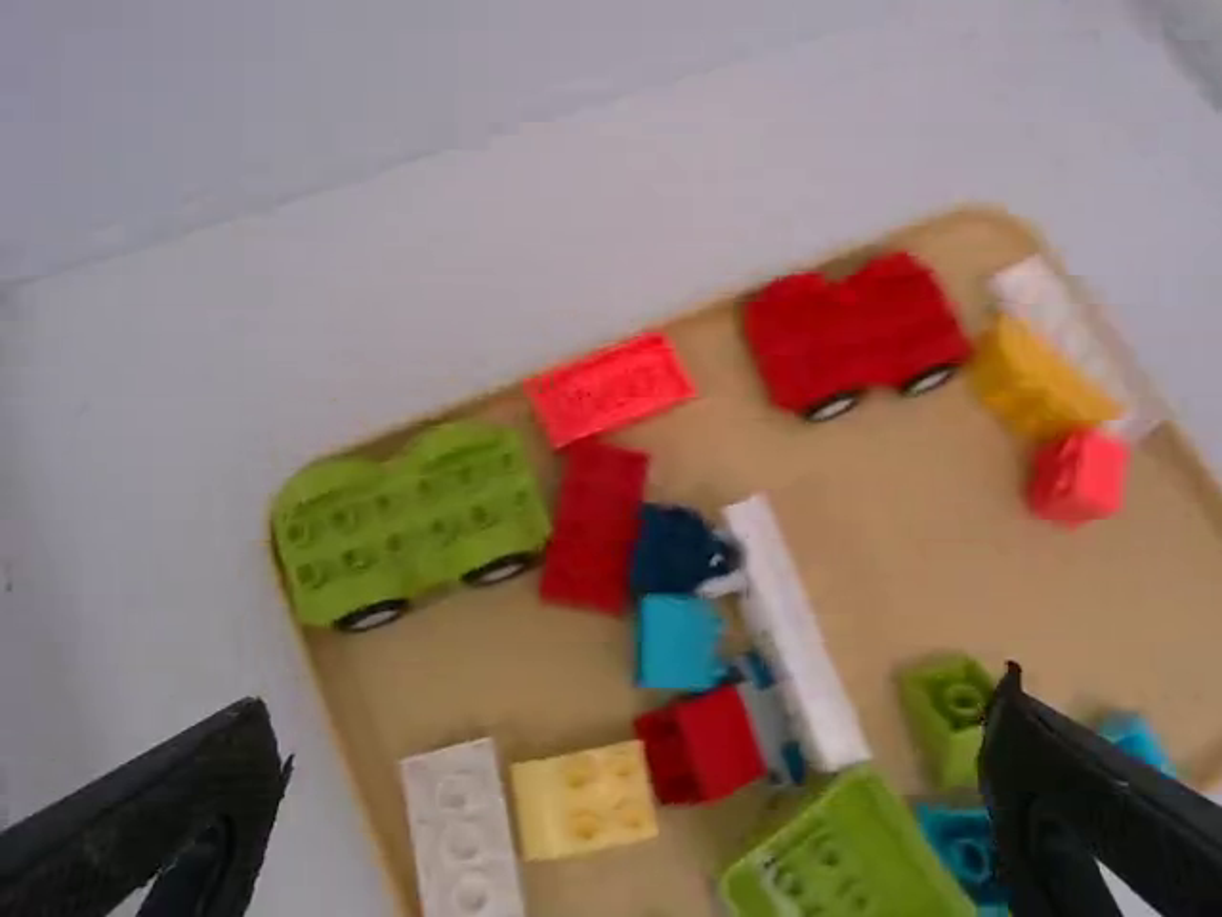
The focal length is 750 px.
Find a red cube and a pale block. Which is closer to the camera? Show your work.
Red cube: pixel (1079, 480), depth ≈ 30.4 cm
Pale block: pixel (587, 799), depth ≈ 25.8 cm
Depths: 25.8 < 30.4
Answer: pale block
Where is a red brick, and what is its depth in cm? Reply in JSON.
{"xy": [701, 742], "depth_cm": 26.0}
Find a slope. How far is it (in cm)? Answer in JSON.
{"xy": [1041, 383], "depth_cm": 31.9}
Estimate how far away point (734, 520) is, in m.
0.275
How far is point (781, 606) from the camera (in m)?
0.264
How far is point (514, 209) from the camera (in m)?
0.360
